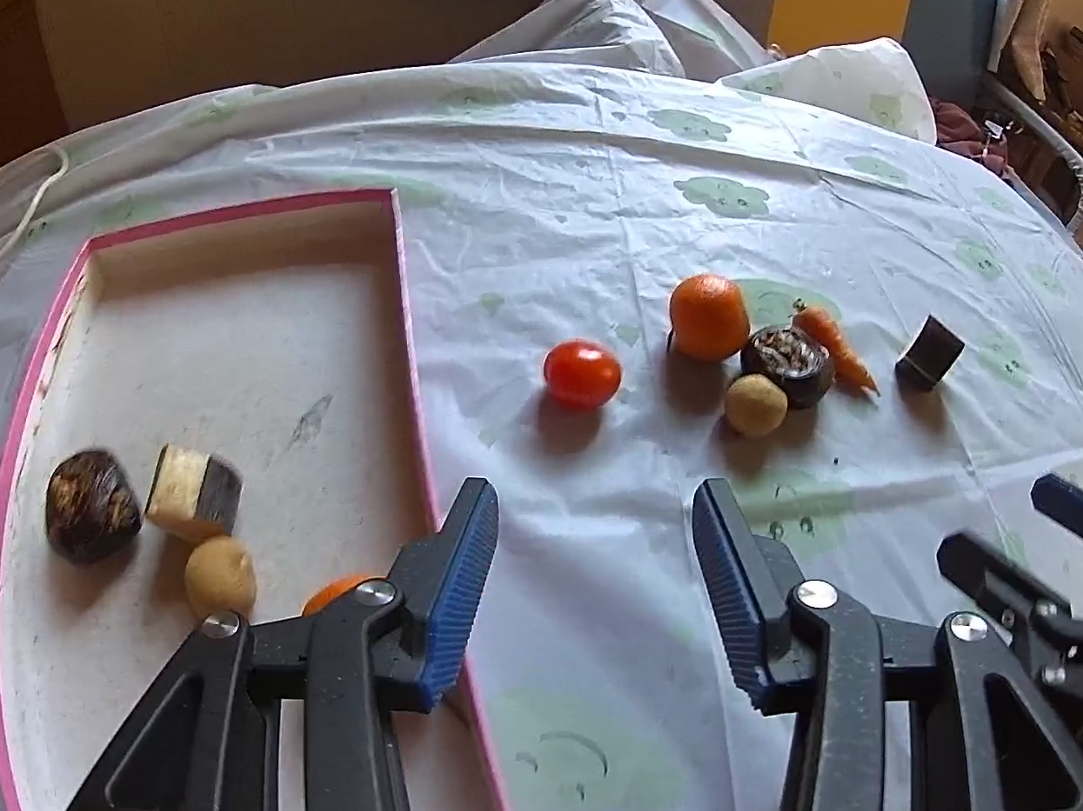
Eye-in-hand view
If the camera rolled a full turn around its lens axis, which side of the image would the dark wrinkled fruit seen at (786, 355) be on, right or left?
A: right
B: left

A

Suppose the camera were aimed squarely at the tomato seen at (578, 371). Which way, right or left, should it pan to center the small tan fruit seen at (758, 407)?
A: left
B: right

B

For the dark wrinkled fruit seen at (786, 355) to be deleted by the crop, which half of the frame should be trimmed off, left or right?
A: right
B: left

A

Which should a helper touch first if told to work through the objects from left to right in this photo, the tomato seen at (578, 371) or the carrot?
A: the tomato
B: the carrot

A

